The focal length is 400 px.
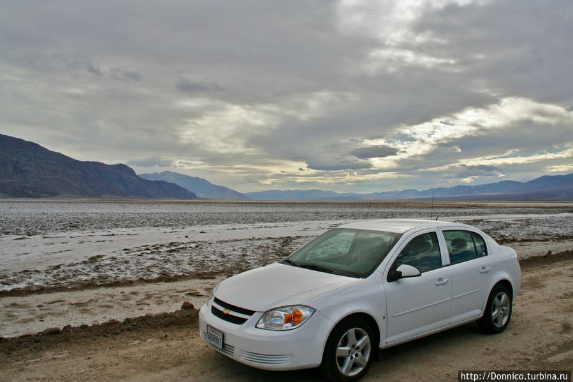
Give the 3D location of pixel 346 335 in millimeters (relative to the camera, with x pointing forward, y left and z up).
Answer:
(4008, -602, -1454)

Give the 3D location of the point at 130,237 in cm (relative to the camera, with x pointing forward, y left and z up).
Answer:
(1811, 706, -211)

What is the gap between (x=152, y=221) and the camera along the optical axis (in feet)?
94.8

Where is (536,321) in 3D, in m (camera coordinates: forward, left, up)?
(5.97, -3.74, -1.95)

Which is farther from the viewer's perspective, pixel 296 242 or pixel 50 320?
pixel 296 242

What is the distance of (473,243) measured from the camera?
5.56 meters

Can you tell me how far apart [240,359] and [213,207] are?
64811mm

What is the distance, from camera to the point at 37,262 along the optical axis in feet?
37.7

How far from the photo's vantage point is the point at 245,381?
4066 millimetres

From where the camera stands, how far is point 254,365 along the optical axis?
375 cm

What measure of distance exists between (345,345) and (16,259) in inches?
466

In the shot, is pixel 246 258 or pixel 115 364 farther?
pixel 246 258

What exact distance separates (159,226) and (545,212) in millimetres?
48327

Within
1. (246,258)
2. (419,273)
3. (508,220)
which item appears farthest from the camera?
(508,220)

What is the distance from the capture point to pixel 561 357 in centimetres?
459

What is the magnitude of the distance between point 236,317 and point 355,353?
1265mm

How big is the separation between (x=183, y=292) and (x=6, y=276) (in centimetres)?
489

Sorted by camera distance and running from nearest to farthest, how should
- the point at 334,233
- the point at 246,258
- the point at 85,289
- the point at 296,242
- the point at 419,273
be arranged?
the point at 419,273, the point at 334,233, the point at 85,289, the point at 246,258, the point at 296,242

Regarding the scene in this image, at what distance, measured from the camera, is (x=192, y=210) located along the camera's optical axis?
51094mm

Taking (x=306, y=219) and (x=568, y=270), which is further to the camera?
(x=306, y=219)

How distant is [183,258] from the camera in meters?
12.2

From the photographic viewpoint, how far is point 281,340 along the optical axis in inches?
144

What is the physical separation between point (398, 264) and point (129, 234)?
17.6 m
